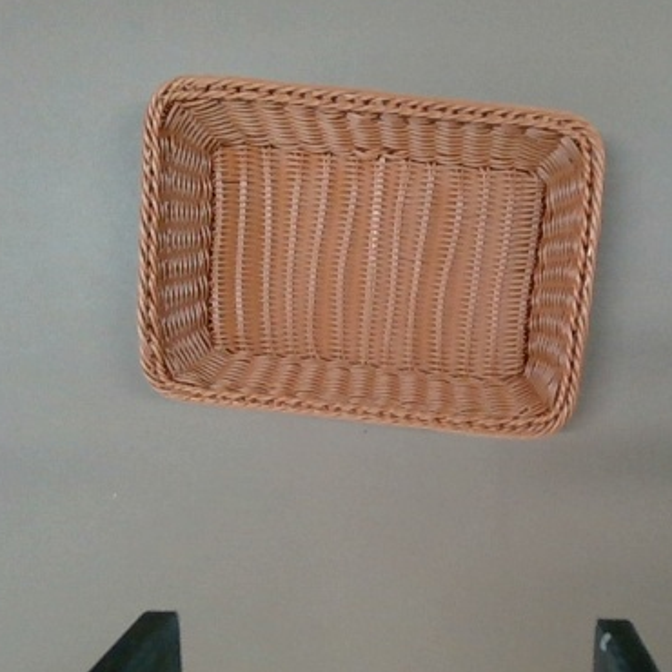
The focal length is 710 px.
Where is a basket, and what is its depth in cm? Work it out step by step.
Location: (360, 255)
Endpoints: (141, 232), (591, 280)
Apparent size = √((591 − 141)² + (280 − 232)²) = 453 px
Physical size ≈ 34.7 cm
Depth = focal length × physical size ÷ apparent size = 710 × 34.7 ÷ 453 = 54.4 cm
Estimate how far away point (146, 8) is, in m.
0.57
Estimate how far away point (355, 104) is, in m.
0.52
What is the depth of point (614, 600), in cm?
63.9
